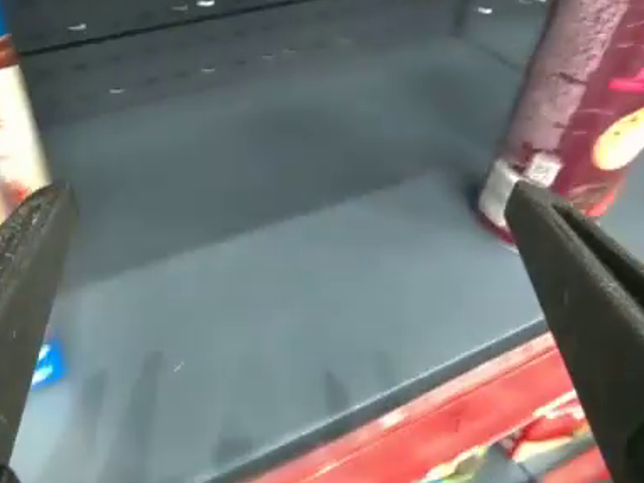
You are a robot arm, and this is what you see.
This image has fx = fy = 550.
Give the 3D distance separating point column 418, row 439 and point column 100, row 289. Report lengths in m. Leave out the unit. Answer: 0.166
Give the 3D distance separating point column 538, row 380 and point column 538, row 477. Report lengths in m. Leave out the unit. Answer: 0.360
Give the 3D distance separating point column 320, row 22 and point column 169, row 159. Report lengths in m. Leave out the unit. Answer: 0.191
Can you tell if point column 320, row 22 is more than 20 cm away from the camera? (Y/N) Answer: Y
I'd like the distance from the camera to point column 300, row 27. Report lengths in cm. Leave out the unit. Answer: 44.3
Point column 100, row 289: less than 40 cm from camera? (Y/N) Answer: Y
